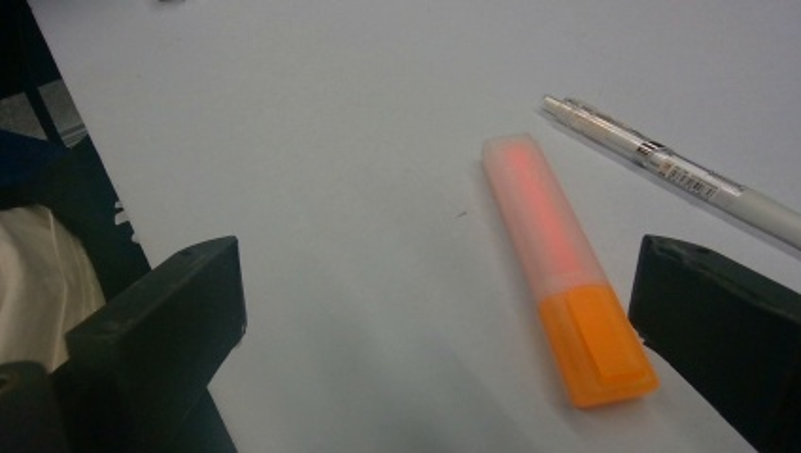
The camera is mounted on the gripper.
right or left: where does the pen at (x=737, y=201) have to go to get to the orange highlighter at (x=601, y=361)?
Answer:
left
Is the 0.6 inches opening of the gripper too small for the orange highlighter at (x=601, y=361)?
Answer:
yes
On the screen, to get to the pen at (x=737, y=201), which vertical direction does the orange highlighter at (x=601, y=361) need to take?
Answer:
up
